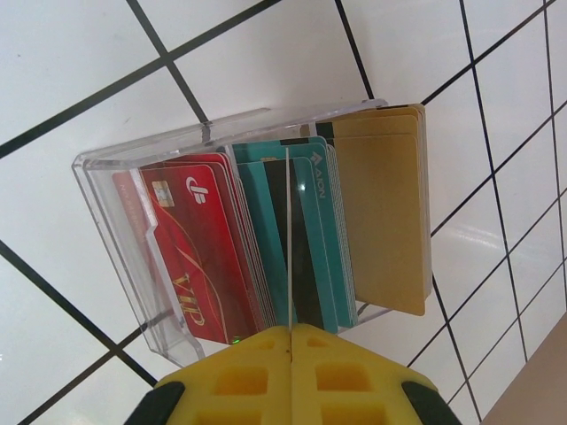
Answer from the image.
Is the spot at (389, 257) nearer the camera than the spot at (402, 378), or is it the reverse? spot at (402, 378)
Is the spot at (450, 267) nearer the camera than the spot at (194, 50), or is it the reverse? spot at (194, 50)
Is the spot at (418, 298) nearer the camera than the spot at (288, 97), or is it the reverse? spot at (418, 298)
